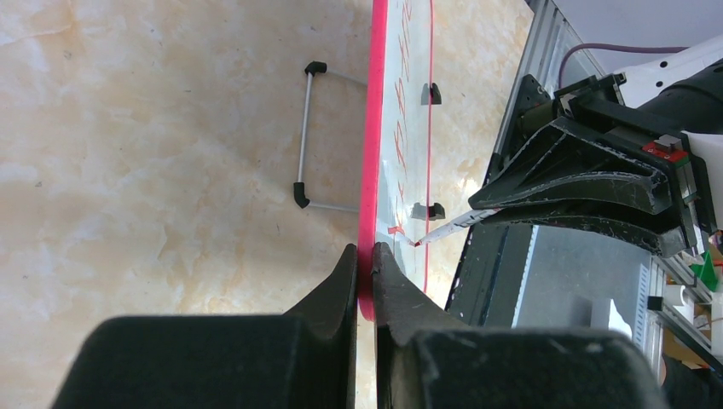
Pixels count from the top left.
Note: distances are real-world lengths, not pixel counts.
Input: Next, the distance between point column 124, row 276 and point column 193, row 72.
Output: Best guess: 18.2 centimeters.
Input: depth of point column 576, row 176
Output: Roughly 21.3 centimeters.
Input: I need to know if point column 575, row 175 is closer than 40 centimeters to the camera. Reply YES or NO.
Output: YES.
